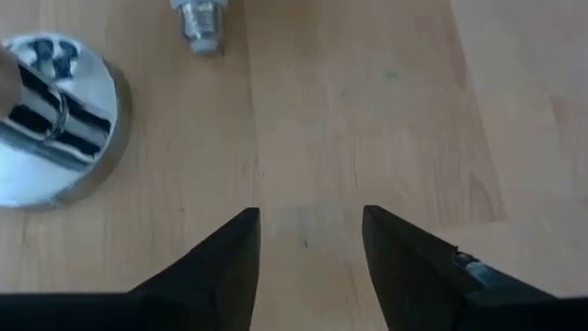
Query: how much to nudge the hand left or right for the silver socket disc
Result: My estimate is 6.0 inches left.
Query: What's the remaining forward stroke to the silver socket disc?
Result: Something like 2.7 inches.
